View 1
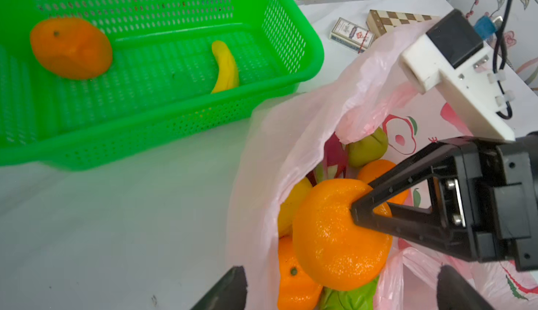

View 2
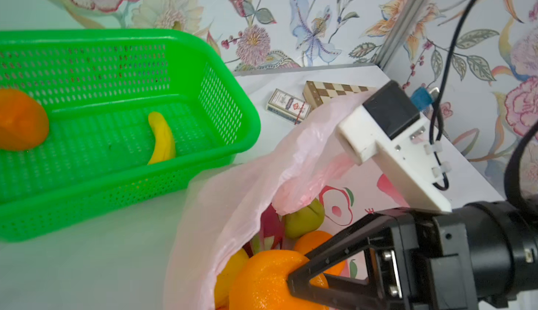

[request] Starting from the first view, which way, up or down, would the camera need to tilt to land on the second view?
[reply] Up
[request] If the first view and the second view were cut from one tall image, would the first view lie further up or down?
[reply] Down
